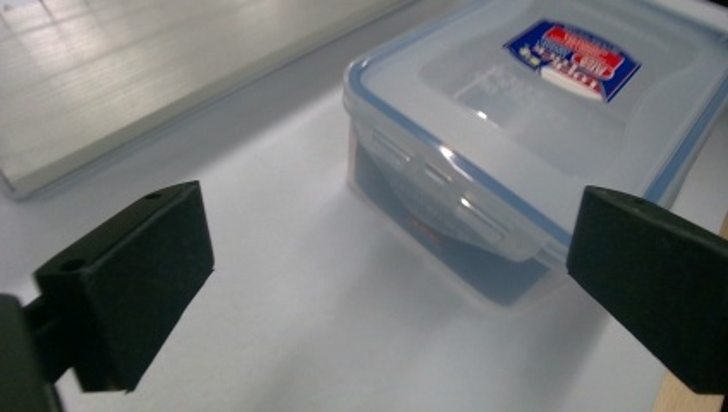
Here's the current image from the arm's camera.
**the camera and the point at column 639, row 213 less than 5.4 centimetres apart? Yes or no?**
No

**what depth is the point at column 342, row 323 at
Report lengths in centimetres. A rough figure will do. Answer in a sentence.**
The point at column 342, row 323 sits 16 centimetres from the camera.

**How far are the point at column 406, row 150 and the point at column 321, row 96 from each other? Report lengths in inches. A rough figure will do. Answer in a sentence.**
The Euclidean distance from the point at column 406, row 150 to the point at column 321, row 96 measures 5 inches.

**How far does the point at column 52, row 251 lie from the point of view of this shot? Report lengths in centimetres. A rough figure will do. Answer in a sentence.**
The point at column 52, row 251 lies at roughly 17 centimetres from the camera.

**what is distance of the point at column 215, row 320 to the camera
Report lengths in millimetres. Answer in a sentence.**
The z-distance from the camera to the point at column 215, row 320 is 155 millimetres.

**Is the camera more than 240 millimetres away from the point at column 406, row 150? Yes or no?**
No

